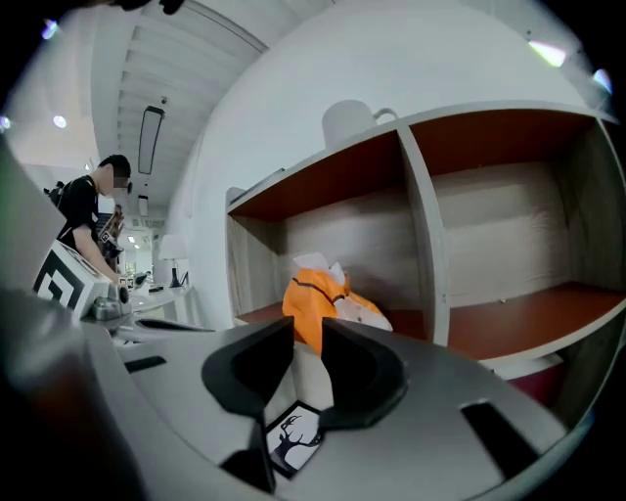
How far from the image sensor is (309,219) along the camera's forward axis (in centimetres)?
31.7

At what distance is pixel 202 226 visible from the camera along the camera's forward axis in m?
0.735

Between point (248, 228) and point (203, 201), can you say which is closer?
point (248, 228)

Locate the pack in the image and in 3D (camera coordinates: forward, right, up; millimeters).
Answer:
(316, 298), at (148, 4, -53)

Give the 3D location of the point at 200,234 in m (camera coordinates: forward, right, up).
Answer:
(0.768, -0.678, 0.079)

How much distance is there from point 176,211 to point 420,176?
225.6cm

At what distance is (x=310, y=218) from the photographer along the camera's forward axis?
0.315m

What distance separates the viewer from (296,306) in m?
0.174

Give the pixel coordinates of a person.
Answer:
(88, 209)

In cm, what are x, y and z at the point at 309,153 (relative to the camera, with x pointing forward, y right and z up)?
(31.9, -0.6, 22.6)

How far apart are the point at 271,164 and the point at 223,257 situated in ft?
1.352

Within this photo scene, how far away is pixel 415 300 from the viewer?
200 millimetres

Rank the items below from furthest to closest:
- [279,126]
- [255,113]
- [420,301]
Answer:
[255,113], [279,126], [420,301]

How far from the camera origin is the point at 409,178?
13.4 cm

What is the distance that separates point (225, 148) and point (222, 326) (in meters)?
0.894

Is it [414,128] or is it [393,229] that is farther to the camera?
[393,229]

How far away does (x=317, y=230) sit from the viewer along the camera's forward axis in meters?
0.305

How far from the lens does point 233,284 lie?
0.260m

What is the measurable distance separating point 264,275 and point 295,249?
9.4 centimetres
